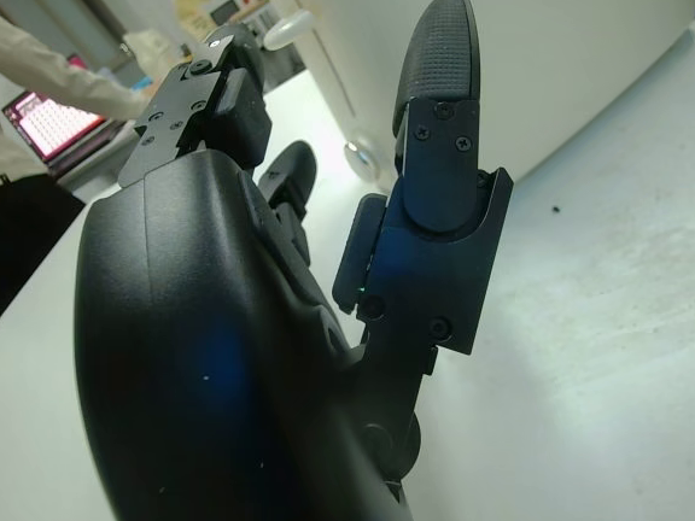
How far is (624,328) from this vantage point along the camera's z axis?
0.120m

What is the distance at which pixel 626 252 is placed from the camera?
5.29 inches

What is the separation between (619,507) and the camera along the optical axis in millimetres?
95

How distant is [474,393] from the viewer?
0.131 metres

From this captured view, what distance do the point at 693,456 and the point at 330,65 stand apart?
18.9cm

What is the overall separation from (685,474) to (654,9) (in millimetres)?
198

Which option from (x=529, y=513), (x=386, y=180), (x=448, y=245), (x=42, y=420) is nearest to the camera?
(x=448, y=245)

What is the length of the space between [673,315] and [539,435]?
5.9 cm

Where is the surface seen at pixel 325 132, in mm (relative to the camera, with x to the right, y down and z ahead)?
(-22, -125, 344)

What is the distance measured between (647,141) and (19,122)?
1.168 metres

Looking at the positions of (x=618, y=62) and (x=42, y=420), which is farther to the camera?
(x=42, y=420)

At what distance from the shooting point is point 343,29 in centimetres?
13.9

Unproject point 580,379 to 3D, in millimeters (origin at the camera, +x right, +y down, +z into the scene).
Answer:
(76, 39, 118)

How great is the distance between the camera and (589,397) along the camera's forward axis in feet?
0.372

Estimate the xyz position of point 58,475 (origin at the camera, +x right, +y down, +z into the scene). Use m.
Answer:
(-0.175, 0.131, 0.219)

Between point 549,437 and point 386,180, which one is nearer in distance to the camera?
point 549,437

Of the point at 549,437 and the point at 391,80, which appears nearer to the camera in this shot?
the point at 549,437

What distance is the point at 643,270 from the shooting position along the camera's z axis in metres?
0.128

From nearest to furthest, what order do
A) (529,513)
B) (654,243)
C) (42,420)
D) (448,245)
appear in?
(448,245)
(529,513)
(654,243)
(42,420)

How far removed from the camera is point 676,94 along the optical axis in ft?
0.547

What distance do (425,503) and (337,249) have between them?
5.46 inches

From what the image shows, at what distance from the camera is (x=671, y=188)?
14.1cm

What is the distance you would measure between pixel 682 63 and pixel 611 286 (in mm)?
145
